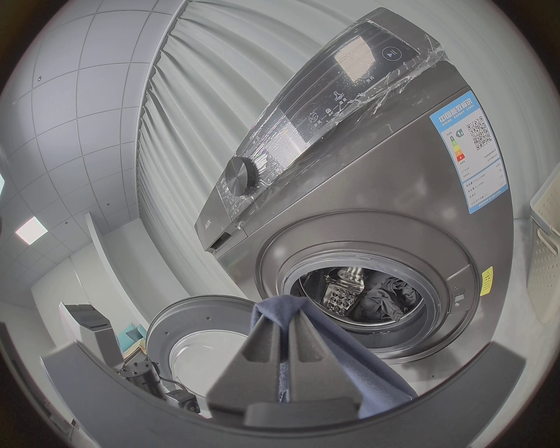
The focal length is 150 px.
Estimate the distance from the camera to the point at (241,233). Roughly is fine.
Roughly 29 cm from the viewpoint.
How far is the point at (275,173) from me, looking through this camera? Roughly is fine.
19 cm, roughly.
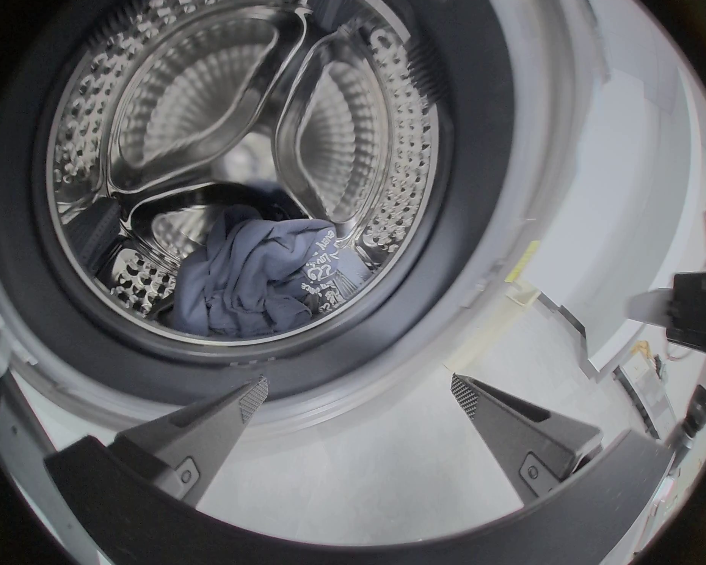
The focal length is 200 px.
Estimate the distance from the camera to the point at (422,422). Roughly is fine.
Roughly 46 cm from the viewpoint.
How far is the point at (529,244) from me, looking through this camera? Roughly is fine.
15 cm, roughly.
